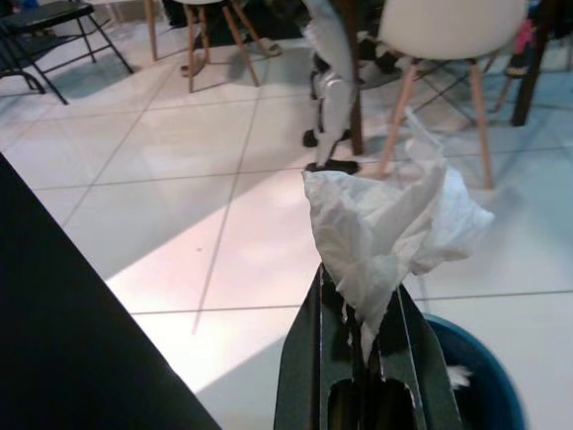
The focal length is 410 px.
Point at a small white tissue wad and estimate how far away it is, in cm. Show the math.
Location: (378, 231)
Opposite edges: (328, 271), (466, 191)
Apparent size = sqrt((466 - 328)^2 + (271 - 191)^2) = 160 px
True size ≈ 3.2 cm
Distance = focal length * true size / apparent size = 410 * 3.2 / 160 = 8.2 cm
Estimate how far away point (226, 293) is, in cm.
101.0
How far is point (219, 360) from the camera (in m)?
0.883
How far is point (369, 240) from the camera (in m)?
0.076
